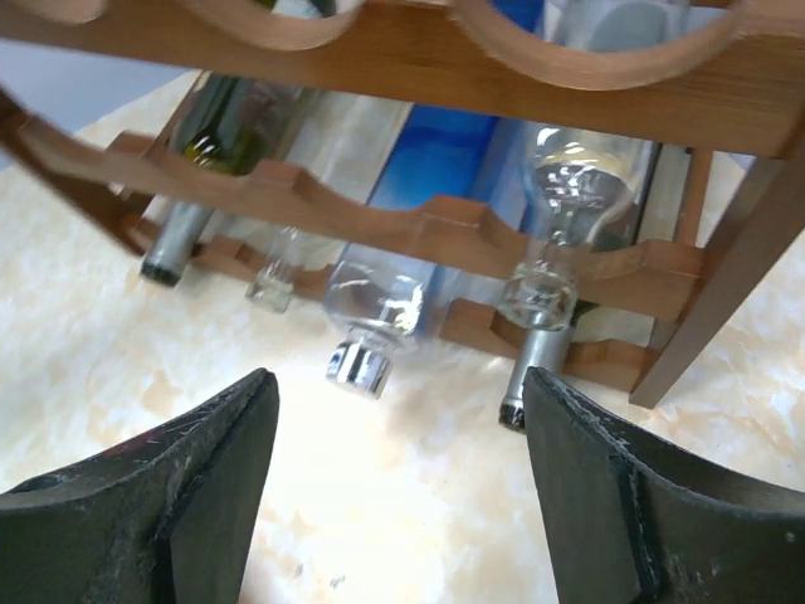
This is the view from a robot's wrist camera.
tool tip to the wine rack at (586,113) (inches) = 3.6
